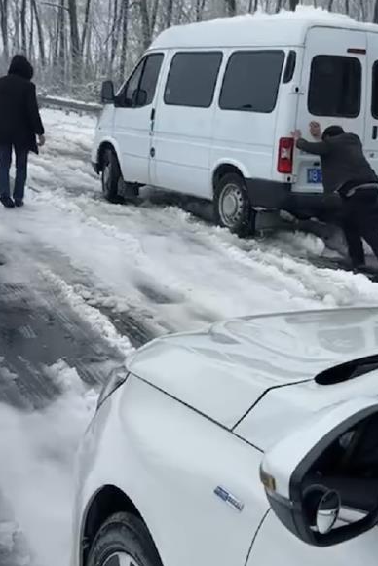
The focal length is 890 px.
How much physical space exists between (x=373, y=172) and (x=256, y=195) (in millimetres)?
1462

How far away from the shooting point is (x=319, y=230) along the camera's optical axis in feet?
35.3

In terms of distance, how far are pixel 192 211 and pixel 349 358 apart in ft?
31.2

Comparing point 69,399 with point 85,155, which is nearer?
point 69,399

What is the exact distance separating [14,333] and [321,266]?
3.50 meters

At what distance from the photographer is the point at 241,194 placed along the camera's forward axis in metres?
9.85

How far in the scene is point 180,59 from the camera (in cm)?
1087

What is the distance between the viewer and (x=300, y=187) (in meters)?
9.20

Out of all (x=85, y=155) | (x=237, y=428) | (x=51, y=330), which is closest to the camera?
(x=237, y=428)

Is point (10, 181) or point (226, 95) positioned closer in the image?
point (226, 95)

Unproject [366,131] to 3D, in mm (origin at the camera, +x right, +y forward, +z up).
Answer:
(1939, 9603, 1655)

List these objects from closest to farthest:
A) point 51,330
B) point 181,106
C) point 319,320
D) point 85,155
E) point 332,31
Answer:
point 319,320
point 51,330
point 332,31
point 181,106
point 85,155

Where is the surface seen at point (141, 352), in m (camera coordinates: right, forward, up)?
(-0.16, 3.05, -0.23)

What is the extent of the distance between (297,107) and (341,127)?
19.3 inches

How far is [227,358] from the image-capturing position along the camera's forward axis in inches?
101

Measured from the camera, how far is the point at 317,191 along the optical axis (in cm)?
927

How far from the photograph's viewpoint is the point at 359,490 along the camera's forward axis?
159cm

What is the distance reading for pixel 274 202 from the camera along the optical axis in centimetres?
931

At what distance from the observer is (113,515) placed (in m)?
2.52

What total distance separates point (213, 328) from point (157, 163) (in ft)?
27.8

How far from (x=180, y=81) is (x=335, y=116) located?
2.37 metres

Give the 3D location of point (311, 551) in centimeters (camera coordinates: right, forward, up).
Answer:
(23, 171, -50)

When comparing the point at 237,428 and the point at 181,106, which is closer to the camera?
the point at 237,428
